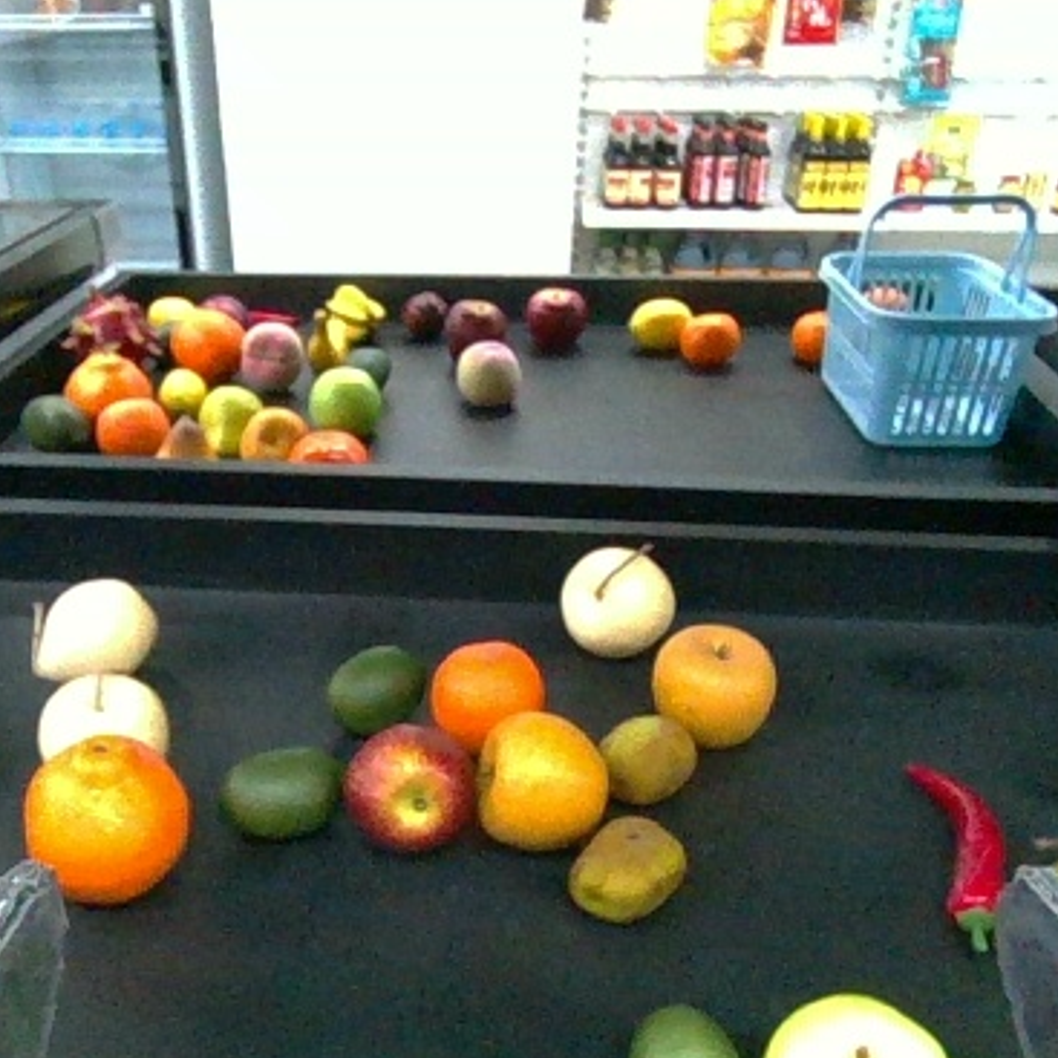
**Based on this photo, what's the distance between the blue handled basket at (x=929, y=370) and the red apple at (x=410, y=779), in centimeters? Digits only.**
99.7

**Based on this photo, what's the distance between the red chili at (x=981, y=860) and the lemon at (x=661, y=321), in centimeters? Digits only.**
127.3

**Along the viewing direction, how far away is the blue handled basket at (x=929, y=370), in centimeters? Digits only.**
137.5

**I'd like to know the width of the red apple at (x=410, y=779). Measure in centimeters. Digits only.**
8.2

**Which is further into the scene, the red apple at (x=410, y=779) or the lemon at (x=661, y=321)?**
lemon

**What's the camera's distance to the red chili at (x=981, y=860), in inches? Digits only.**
27.3

